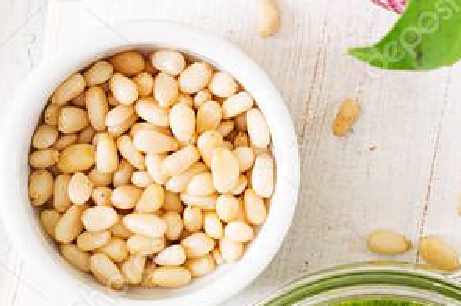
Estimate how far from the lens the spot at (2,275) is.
24.4 in
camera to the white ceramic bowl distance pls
23.0 in
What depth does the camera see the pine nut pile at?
23.6 in
